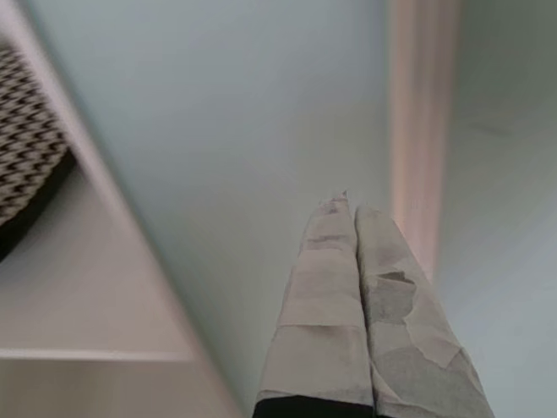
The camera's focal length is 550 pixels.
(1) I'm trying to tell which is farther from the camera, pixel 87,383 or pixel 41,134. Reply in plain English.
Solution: Probably pixel 87,383.
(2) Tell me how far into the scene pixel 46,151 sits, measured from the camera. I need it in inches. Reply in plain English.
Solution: That's 25.7 inches.
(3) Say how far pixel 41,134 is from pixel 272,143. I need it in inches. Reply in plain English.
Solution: It's about 19.5 inches.
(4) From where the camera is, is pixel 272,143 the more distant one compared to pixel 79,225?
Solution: no
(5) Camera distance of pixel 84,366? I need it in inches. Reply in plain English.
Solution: 43.2 inches.
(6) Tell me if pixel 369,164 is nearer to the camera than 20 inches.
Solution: yes
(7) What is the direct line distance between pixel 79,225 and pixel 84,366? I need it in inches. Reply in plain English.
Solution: About 20.0 inches, straight-line.
